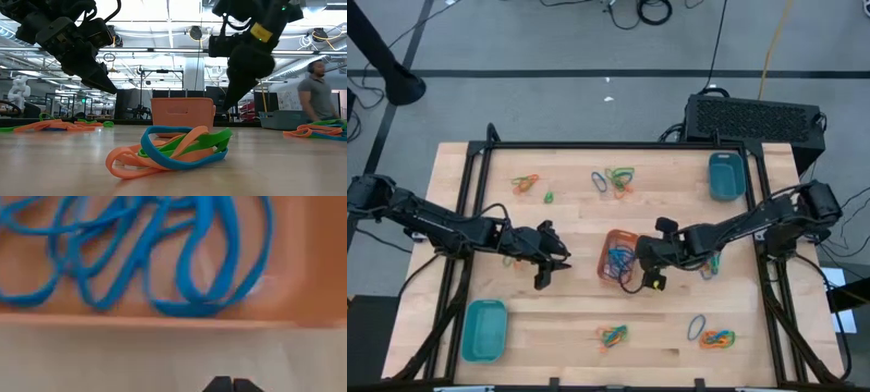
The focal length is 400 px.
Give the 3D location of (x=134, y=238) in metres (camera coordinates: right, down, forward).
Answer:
(-0.015, -0.021, 0.160)

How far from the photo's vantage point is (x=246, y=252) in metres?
0.162

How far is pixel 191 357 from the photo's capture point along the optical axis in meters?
0.157

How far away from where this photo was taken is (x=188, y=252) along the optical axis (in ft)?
0.515

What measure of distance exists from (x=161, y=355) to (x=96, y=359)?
0.025m

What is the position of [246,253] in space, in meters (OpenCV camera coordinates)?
(0.030, -0.016, 0.162)

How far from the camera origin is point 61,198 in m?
0.163

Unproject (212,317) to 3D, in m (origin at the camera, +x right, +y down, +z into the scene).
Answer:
(0.015, 0.009, 0.155)

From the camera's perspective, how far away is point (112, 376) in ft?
0.505

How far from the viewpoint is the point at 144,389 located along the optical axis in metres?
0.154

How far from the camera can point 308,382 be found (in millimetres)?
158

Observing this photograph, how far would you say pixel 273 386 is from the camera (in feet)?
0.514

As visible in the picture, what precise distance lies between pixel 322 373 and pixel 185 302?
2.52 inches

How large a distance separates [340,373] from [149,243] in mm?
94

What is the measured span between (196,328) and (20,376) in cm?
6.9

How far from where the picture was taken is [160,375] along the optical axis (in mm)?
155

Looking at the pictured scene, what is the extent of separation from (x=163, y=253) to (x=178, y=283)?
0.048 feet

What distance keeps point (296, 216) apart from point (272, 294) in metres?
0.035
